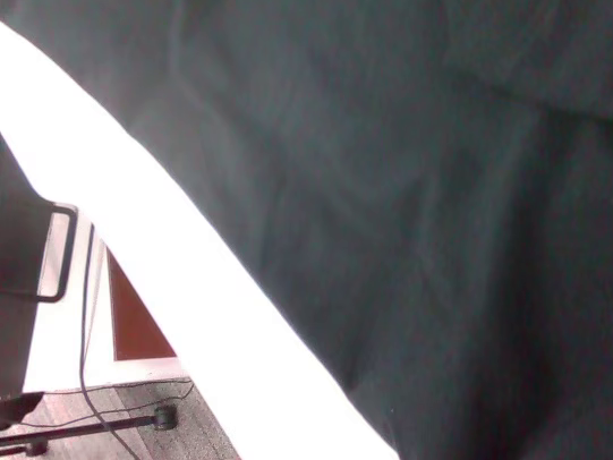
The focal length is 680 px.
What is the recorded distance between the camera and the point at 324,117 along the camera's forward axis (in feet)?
0.91

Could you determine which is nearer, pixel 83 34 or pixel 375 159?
pixel 375 159

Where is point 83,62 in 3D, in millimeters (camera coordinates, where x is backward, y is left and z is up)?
(-403, 130, 97)

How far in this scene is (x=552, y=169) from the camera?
0.22 m

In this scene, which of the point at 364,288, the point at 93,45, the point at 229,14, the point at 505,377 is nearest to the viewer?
the point at 505,377

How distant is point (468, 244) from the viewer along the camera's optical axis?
0.23 metres

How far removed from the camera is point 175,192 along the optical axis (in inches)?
13.24

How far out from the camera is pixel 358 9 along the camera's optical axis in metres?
0.27

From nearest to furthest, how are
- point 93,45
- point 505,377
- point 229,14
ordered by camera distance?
point 505,377 → point 229,14 → point 93,45

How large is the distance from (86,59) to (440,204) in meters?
0.25

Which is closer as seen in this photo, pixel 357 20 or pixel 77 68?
pixel 357 20

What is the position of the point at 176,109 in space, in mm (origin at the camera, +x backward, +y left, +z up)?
(-339, 64, 60)

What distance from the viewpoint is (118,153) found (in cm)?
37.2

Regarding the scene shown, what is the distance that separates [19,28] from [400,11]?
30.1 centimetres

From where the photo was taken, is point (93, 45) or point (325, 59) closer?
point (325, 59)

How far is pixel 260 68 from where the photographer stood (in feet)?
0.99

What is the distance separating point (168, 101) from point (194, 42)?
0.105 ft

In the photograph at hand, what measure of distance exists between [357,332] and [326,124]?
8.5 cm

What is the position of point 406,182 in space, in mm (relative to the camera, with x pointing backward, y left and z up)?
(-252, -37, 17)

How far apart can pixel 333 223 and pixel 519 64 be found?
89 millimetres

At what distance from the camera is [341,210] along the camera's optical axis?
0.27m

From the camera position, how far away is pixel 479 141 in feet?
0.77
